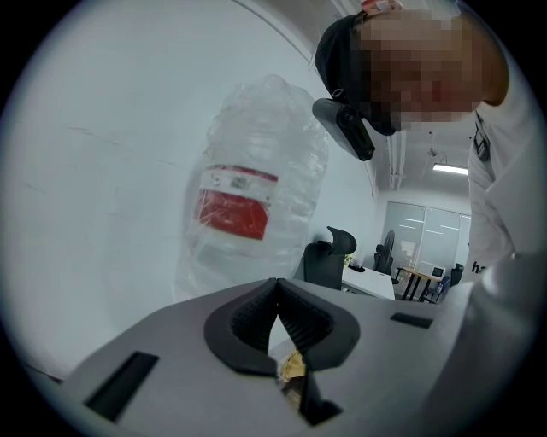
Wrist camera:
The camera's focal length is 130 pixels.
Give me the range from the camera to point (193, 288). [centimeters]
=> Somewhere near 19.3 centimeters.
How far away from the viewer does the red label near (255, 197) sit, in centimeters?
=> It's roughly 17.4 centimeters from the lens.
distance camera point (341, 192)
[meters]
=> Approximately 1.004 meters.
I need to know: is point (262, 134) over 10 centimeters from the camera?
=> yep
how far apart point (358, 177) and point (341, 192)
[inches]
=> About 24.3 inches, straight-line.
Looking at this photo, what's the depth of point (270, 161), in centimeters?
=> Depth: 17.5 centimeters.
